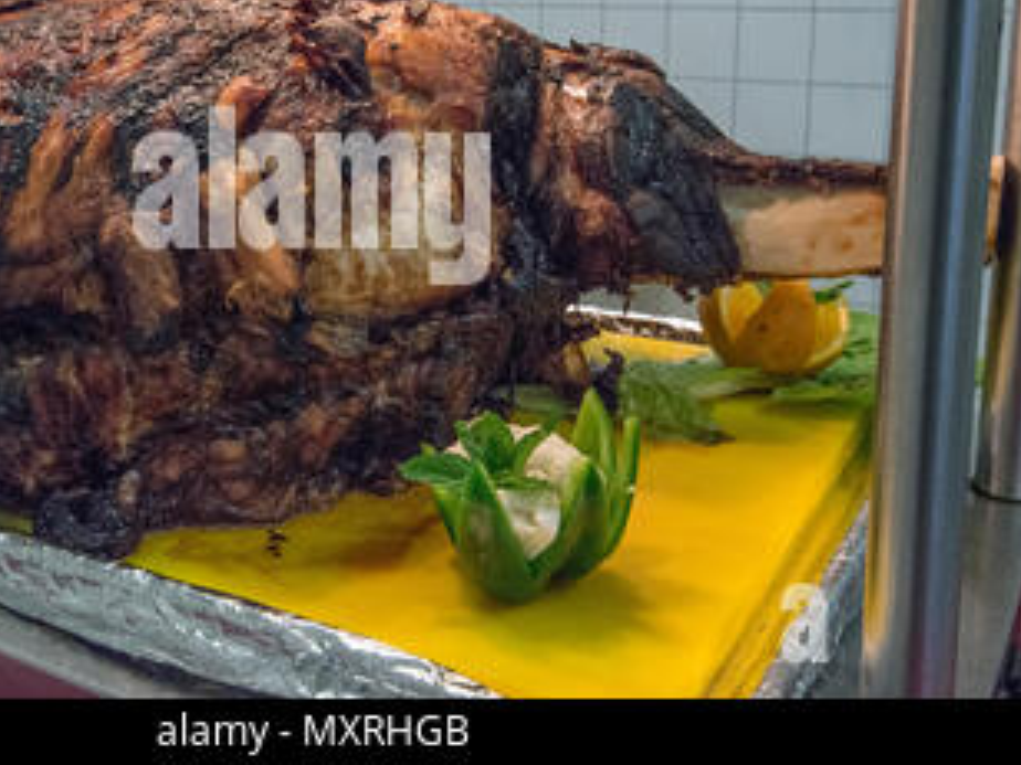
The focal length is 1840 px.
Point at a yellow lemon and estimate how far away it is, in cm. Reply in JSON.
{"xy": [774, 326], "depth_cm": 111.2}
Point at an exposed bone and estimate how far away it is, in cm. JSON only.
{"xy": [823, 226], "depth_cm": 96.9}
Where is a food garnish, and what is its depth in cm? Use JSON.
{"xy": [532, 498], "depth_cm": 86.9}
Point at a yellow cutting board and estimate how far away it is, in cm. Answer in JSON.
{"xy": [601, 617], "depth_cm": 86.1}
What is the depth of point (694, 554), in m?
0.92
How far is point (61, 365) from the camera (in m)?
0.96
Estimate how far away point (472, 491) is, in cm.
85.8
